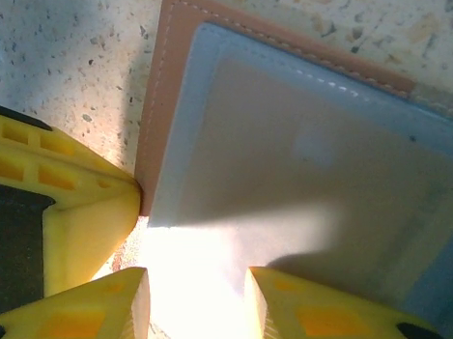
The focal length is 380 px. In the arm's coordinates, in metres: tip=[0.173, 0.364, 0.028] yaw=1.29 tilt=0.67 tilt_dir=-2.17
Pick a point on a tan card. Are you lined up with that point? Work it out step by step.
Tan card: pixel (317, 170)
Going straight down, the gripper lands at: (222, 264)
Offset right in the image ≈ 0.024 m
Offset up in the image ≈ 0.032 m
Image right, in the arm's axes = (cos(yaw), sin(yaw)) = (cos(1.29), sin(1.29)) = (0.277, 0.961)
Image up, in the arm's axes = (-sin(yaw), cos(yaw)) = (-0.961, 0.277)
Move = offset right × image right + offset up × image up = 0.024 × (0.277, 0.961) + 0.032 × (-0.961, 0.277) = (-0.024, 0.032) m
Goal = tip + move = (0.173, 0.364) + (-0.024, 0.032) = (0.149, 0.396) m
Distance to move = √((-0.024)² + 0.032²) = 0.040 m
Lined up (within 0.02 m)? 0.040 ≥ 0.02, so no
